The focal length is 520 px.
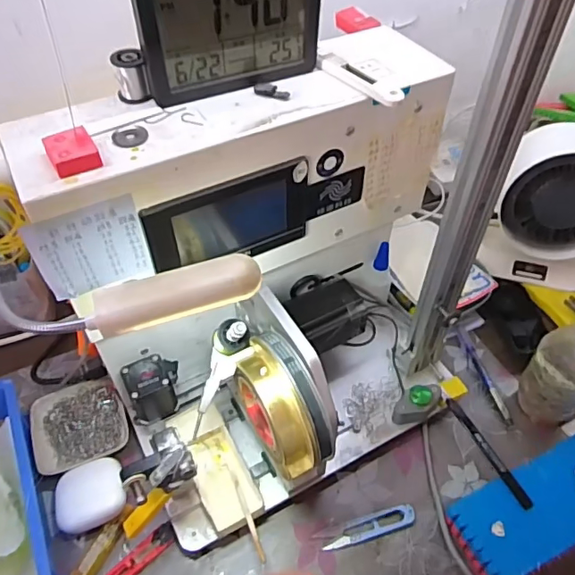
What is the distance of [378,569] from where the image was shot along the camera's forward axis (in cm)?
50.3

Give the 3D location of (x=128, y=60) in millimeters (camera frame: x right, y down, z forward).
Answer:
(-118, -169, 382)

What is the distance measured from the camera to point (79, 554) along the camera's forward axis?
0.517 metres

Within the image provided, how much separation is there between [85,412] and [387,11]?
660 mm

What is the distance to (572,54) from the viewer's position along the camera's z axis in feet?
3.051

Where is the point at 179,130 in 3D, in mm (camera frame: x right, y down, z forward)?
(-79, -114, 375)

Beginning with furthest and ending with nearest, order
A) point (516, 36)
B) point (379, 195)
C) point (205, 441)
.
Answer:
point (205, 441) > point (379, 195) > point (516, 36)

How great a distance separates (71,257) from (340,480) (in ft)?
1.209

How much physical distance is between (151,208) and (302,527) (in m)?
0.361

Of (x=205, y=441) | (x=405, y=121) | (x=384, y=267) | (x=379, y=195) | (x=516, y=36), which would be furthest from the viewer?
(x=384, y=267)

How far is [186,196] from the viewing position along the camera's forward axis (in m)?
0.379

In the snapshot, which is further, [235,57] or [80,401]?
[80,401]

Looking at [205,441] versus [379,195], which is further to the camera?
[205,441]

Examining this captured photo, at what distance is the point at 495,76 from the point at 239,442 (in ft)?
1.409

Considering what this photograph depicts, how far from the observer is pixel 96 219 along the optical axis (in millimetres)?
357

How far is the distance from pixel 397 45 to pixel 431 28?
1.179 ft

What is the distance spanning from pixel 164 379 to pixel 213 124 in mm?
262

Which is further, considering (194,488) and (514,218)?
(514,218)

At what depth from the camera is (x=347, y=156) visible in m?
0.437

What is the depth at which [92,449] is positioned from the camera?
585mm

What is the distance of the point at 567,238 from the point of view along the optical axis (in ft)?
2.214

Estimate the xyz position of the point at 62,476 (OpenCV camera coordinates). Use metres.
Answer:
(-0.236, 0.198, 0.541)

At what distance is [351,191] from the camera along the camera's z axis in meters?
0.466
